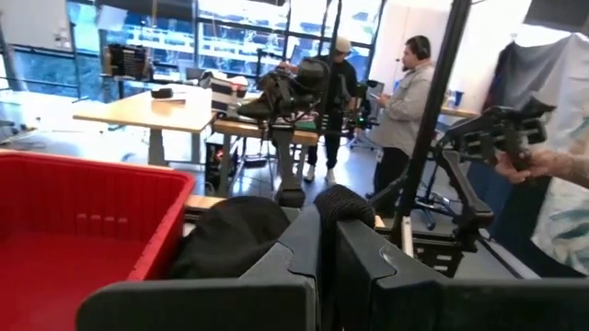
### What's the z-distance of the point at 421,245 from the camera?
3.1 ft

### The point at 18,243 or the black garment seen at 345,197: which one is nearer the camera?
the black garment seen at 345,197

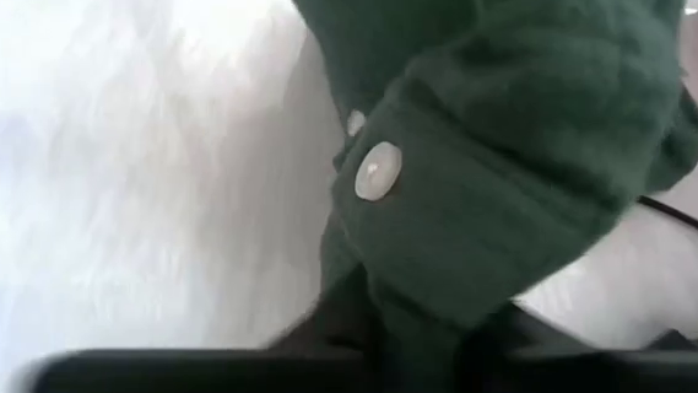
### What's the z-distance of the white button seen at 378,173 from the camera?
0.3 ft

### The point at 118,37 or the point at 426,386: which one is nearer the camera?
the point at 426,386

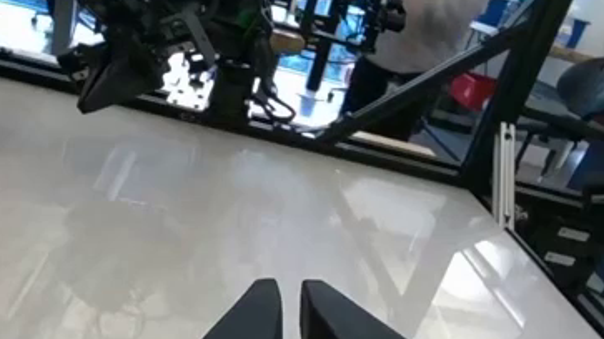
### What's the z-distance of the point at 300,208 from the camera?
1.9 ft

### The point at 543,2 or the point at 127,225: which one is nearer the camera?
the point at 127,225

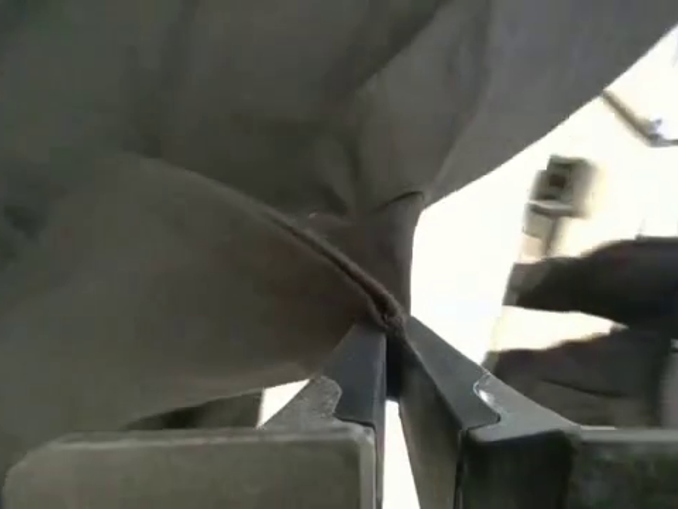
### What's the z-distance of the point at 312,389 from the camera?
0.2 ft

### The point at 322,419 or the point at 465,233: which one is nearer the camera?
the point at 322,419

